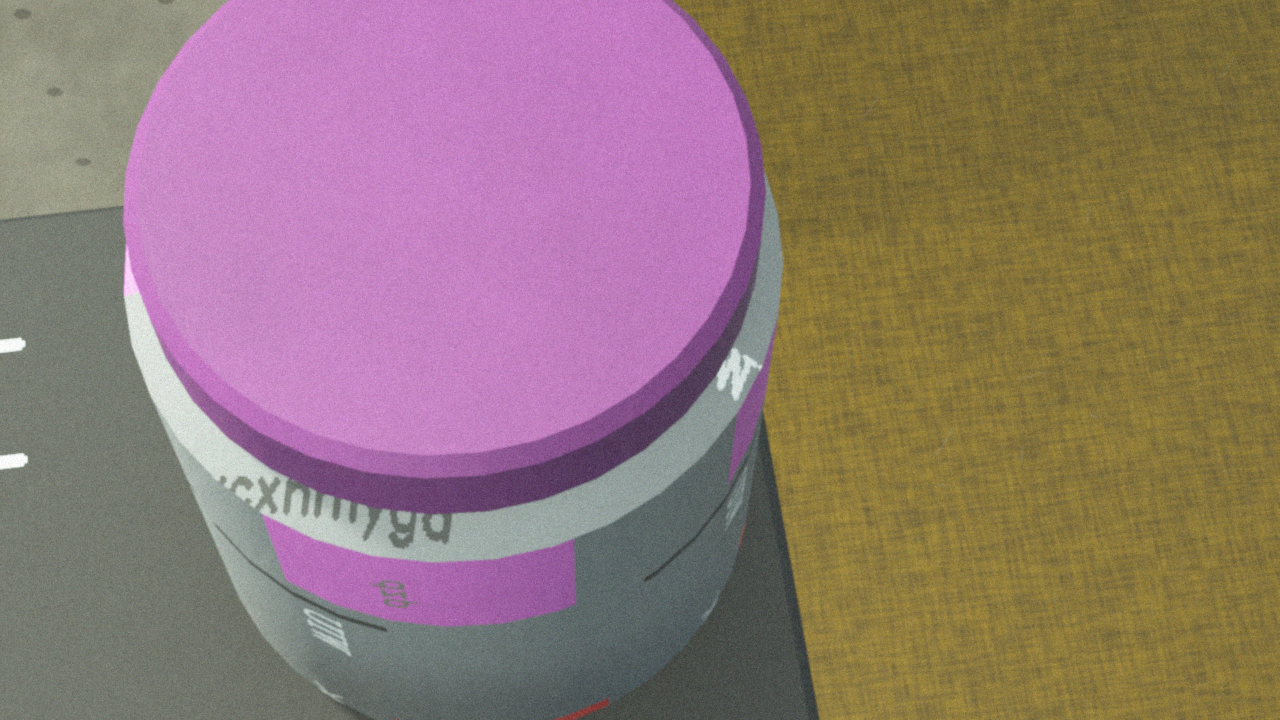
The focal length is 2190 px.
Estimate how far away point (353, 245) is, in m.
0.261
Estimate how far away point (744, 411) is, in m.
0.279
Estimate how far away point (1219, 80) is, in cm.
117.7
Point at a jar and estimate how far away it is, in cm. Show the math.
Pixel: (459, 336)
Edges: (138, 360), (770, 360)
Apparent span = 770 − 138 = 632 px
True span ≈ 7.9 cm
Depth = focal length × true span ÷ apparent span = 2190 × 7.9 ÷ 632 = 27.4 cm
